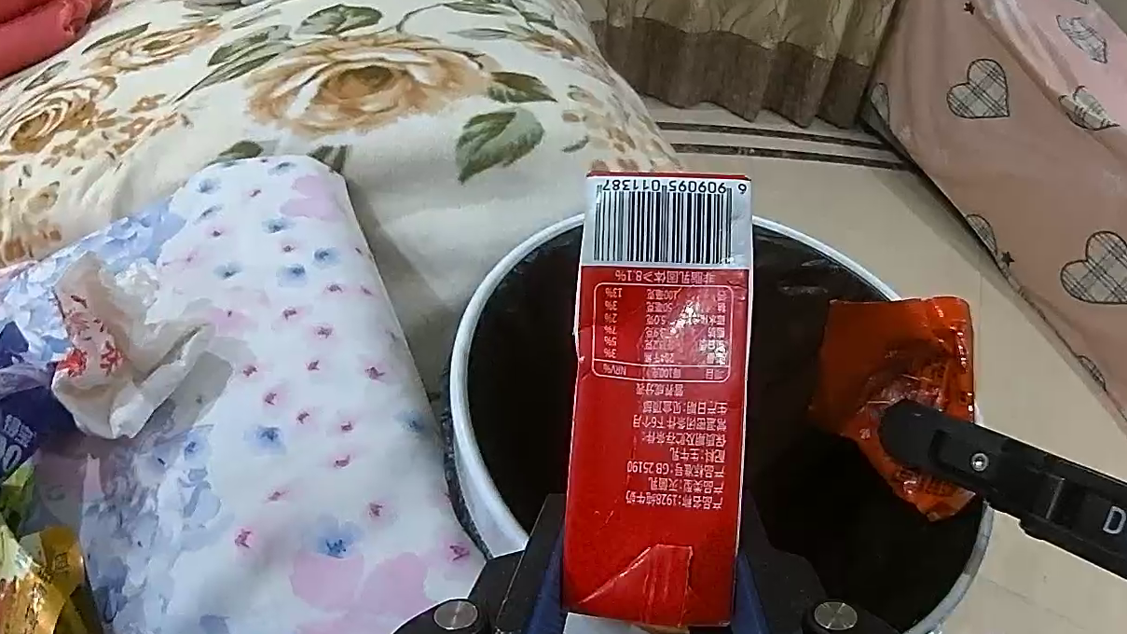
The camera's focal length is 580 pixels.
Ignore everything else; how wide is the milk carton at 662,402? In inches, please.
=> About 1.2 in
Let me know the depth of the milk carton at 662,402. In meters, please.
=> About 0.100 m
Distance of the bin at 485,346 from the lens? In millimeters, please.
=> About 186 mm
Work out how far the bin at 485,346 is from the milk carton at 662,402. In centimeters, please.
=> About 10.3 cm
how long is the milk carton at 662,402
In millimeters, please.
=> About 83 mm
